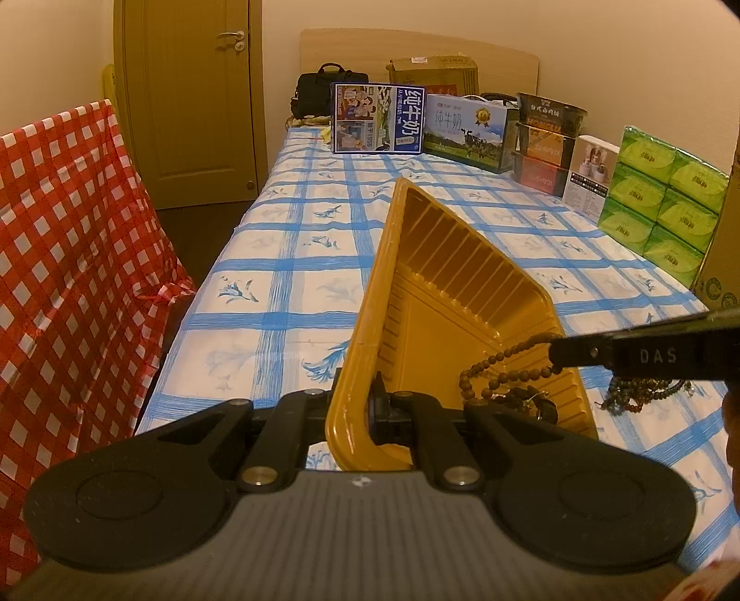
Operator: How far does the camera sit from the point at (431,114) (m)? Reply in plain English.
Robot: The camera sees the point at (431,114) at a depth of 0.958 m.
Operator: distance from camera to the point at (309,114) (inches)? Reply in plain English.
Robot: From where the picture was taken, the point at (309,114) is about 58.1 in away.
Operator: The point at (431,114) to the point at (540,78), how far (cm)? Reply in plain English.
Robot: As the crow flies, the point at (431,114) to the point at (540,78) is 123.5 cm.
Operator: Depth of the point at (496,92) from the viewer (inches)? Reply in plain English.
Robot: From where the picture was taken, the point at (496,92) is about 61.5 in away.
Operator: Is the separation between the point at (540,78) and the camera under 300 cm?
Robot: Yes.
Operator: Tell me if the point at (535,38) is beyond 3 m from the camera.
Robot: No.
